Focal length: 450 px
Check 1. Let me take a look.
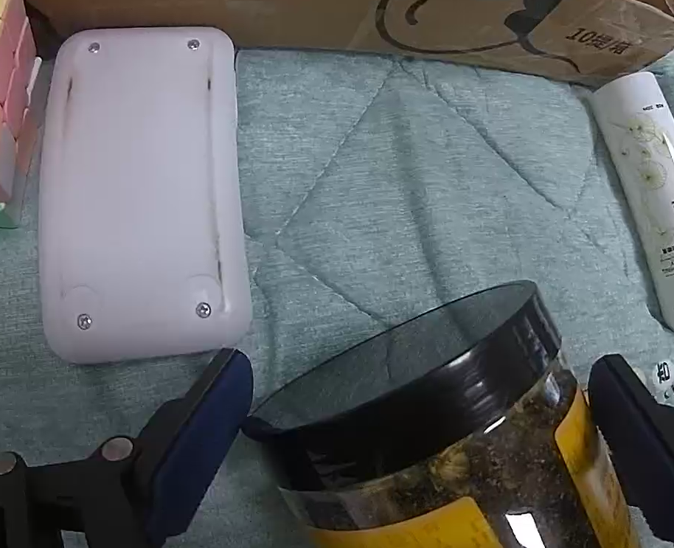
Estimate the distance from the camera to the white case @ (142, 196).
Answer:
Depth: 11.9 centimetres.
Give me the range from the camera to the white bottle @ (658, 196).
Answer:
The depth is 18.8 centimetres.
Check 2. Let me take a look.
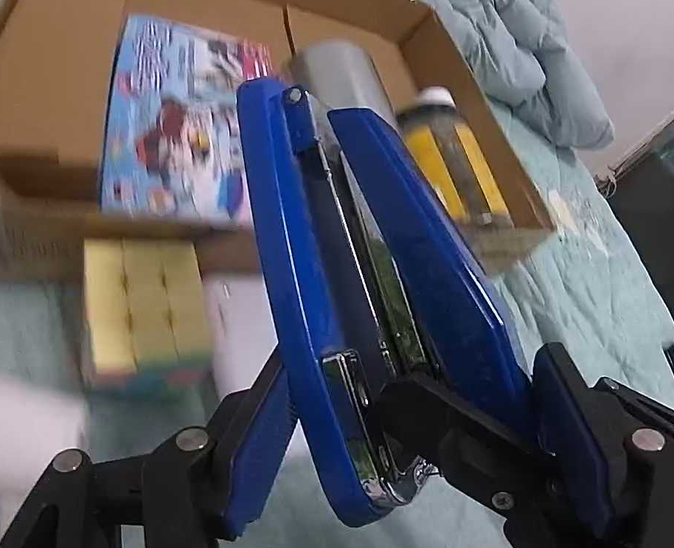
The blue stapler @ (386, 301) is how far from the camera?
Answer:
The depth is 11.6 centimetres.
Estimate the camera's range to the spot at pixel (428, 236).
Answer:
The depth is 11.2 centimetres.
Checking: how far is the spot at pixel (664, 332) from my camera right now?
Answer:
Around 54.6 centimetres.
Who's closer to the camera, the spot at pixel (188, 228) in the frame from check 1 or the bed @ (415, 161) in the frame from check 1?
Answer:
The spot at pixel (188, 228) in the frame from check 1 is closest.
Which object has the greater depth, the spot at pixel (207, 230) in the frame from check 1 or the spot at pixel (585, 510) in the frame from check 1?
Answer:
It's the spot at pixel (207, 230) in the frame from check 1.
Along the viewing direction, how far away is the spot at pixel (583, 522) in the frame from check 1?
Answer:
Estimated at 7.6 centimetres.
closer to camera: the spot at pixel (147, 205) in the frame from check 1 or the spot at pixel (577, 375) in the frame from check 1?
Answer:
The spot at pixel (147, 205) in the frame from check 1, I think.
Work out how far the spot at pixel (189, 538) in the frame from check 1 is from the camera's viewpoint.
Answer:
Looks like 12.3 centimetres.
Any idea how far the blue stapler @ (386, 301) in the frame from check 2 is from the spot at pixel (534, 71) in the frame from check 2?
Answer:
62.5 centimetres or so.
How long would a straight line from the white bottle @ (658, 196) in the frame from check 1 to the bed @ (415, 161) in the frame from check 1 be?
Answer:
roughly 13.5 centimetres
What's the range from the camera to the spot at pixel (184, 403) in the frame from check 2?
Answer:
I'd estimate 21.8 centimetres.
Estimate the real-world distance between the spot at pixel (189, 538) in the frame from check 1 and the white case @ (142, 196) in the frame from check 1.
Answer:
Straight line: 10.5 centimetres.
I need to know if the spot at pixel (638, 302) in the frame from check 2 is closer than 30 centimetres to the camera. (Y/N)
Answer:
N
